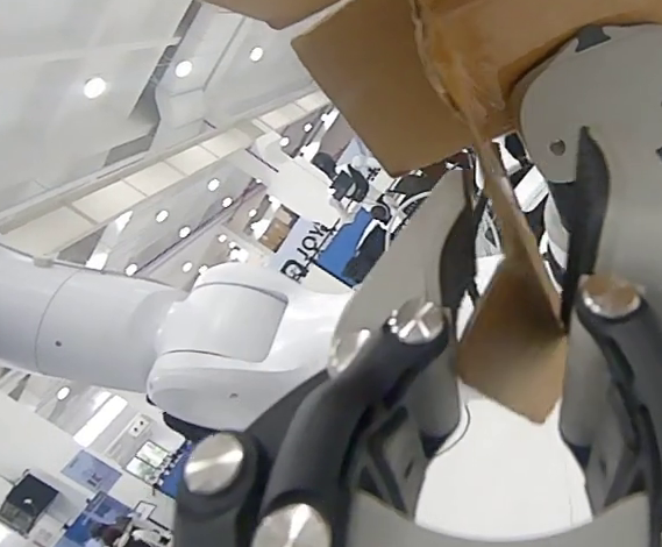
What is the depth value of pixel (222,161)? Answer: 6.754 m
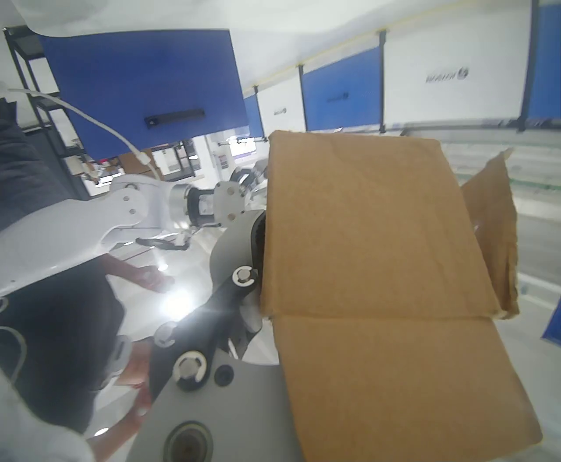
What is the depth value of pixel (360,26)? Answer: 2.222 m
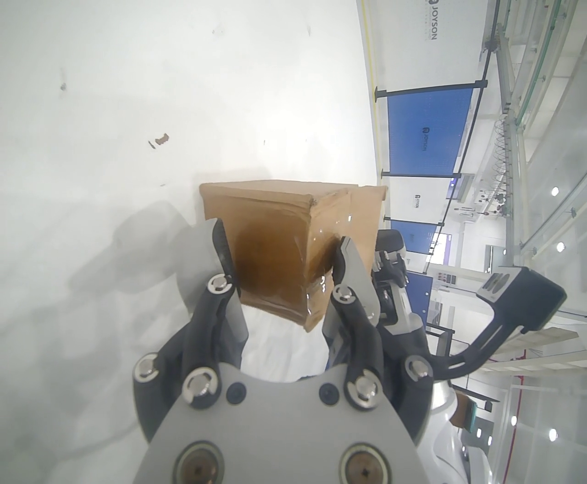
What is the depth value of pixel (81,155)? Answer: 0.087 m
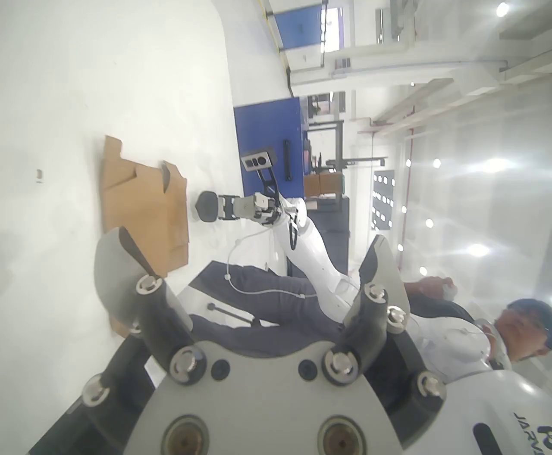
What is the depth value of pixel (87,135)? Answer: 0.206 m
